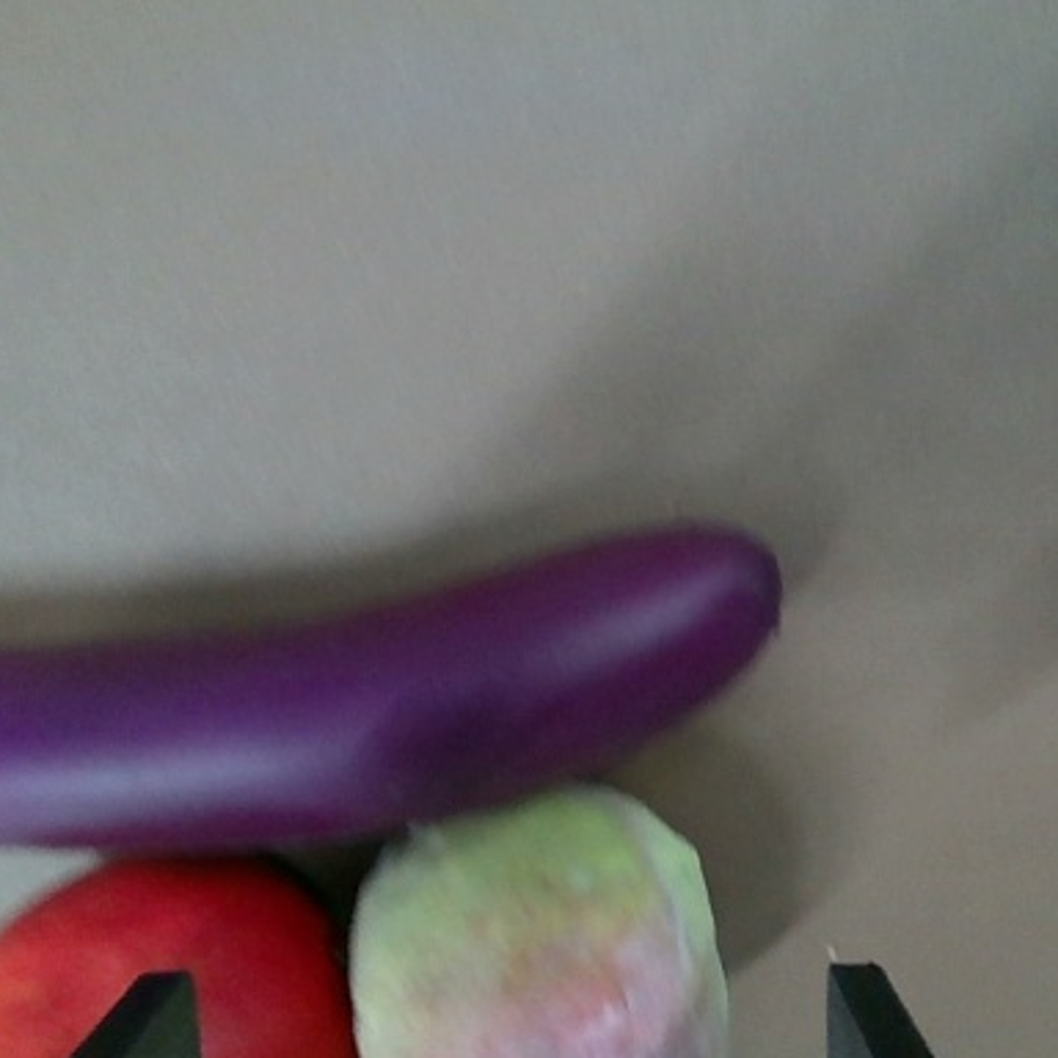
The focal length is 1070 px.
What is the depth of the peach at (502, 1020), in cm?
18.0
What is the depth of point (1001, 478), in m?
0.194
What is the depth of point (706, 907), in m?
0.187
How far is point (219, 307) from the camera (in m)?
0.187
